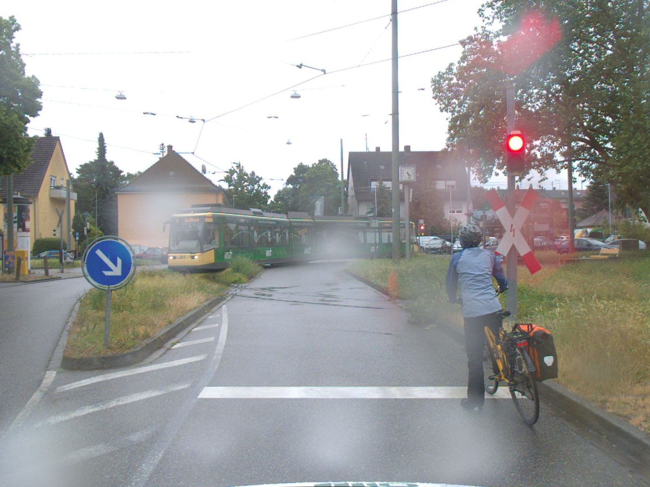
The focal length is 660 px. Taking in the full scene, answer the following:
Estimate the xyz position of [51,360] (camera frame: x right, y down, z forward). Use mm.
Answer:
(-3418, 1395, 8240)

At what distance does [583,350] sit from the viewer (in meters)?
7.25

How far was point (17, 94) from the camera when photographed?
101 ft

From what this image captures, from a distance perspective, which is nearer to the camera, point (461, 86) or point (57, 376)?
point (57, 376)

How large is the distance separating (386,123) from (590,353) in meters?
21.5

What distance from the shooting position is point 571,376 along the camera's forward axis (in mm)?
6694

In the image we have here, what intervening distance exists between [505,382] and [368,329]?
5.61m

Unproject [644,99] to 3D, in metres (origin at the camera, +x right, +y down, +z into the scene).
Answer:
(14.74, -6.35, 30.08)

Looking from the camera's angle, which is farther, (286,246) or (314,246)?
(314,246)

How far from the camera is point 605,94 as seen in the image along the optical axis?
3012 centimetres

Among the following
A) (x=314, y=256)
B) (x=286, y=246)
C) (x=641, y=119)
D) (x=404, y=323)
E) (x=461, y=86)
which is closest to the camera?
(x=461, y=86)

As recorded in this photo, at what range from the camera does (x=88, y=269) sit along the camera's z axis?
856 cm

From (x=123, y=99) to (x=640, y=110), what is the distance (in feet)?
84.4

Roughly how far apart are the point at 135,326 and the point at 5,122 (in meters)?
20.8

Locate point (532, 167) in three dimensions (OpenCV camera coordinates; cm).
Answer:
(1212, -422, 3820)

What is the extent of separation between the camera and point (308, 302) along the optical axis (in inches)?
639

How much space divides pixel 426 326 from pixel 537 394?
643 cm

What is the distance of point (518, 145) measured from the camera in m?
36.9

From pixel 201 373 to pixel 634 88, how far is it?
2889 cm

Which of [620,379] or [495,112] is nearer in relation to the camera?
[620,379]

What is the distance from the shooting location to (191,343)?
359 inches

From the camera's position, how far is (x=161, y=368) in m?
8.02

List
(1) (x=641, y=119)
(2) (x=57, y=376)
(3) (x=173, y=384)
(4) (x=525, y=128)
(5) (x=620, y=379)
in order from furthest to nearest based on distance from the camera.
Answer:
1. (4) (x=525, y=128)
2. (1) (x=641, y=119)
3. (3) (x=173, y=384)
4. (2) (x=57, y=376)
5. (5) (x=620, y=379)
